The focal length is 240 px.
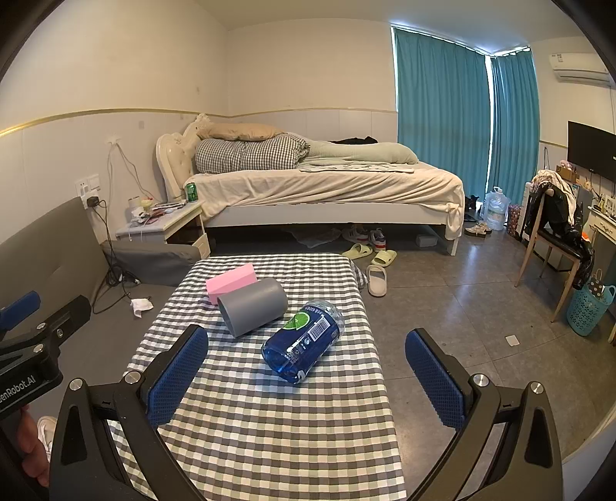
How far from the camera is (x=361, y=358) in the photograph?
312 millimetres

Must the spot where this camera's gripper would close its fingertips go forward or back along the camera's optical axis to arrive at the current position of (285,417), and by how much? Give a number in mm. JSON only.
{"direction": "forward", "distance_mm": 106}

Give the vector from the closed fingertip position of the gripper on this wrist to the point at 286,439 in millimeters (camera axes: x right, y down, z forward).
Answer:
(-25, 166, 80)

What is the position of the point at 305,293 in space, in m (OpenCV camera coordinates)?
(-0.003, 0.068, 0.459)

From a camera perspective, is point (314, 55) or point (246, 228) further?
point (314, 55)

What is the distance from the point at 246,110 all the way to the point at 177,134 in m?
1.38

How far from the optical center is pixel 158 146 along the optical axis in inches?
48.71

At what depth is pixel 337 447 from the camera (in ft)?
0.65

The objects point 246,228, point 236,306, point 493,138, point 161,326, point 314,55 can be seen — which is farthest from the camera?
point 493,138

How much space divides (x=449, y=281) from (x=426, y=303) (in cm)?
30.7

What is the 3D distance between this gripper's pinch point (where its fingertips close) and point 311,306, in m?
0.20

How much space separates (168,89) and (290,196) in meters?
1.38

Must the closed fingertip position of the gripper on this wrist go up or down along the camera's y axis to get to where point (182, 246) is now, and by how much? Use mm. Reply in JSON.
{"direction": "up", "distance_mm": 87}

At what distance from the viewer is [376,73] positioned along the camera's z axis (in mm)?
2199

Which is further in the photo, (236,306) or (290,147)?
(290,147)

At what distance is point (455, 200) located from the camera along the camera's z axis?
1.37m

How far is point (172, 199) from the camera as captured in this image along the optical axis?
1.46 meters

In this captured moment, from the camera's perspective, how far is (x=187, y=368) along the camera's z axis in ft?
0.28

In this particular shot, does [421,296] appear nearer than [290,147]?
Yes

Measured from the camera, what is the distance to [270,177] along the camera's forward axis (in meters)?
1.43

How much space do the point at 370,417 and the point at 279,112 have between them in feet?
9.89

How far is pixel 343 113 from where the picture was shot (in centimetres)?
246.4

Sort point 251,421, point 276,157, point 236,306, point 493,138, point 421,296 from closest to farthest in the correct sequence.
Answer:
point 251,421
point 236,306
point 421,296
point 276,157
point 493,138

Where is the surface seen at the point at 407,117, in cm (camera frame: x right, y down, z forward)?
(126.3, -178.9, 242.9)

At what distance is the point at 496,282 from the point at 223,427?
1722mm

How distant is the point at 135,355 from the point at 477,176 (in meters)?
3.88

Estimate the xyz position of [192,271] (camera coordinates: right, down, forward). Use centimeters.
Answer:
(-28.3, 3.2, 53.6)
